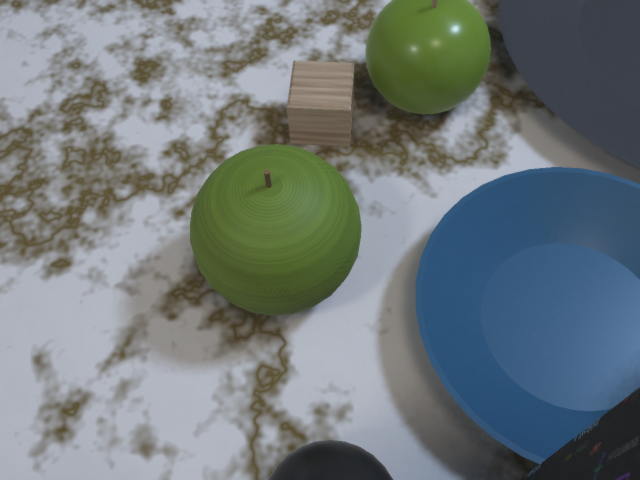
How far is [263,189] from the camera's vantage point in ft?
0.940

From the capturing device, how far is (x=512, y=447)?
28.0 cm

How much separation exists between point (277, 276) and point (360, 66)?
19.0cm

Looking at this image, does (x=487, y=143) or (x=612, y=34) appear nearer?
(x=487, y=143)

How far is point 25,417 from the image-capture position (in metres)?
0.316

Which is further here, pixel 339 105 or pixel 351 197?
pixel 339 105

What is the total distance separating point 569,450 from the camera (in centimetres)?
21.8

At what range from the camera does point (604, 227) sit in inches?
13.70

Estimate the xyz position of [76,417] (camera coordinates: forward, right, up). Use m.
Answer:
(0.316, -0.115, -0.084)

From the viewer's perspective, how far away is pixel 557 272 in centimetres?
34.2

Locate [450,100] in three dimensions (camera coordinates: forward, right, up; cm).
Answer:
(36.8, 7.2, 7.7)

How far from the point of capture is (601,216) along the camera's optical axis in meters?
0.348

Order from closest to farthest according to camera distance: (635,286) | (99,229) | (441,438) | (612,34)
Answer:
(441,438), (635,286), (99,229), (612,34)

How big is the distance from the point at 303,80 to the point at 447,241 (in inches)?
4.76

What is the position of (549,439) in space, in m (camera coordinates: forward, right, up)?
(0.289, 0.100, -0.087)

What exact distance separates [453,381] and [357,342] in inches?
2.14

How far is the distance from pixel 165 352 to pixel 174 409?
0.097 feet

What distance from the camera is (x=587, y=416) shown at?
30.4 cm

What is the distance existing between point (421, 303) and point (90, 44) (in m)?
0.282

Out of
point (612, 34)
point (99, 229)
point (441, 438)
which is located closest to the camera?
point (441, 438)

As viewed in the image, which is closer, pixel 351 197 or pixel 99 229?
pixel 351 197

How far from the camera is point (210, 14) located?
448 mm

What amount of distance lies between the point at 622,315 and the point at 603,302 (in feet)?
0.035
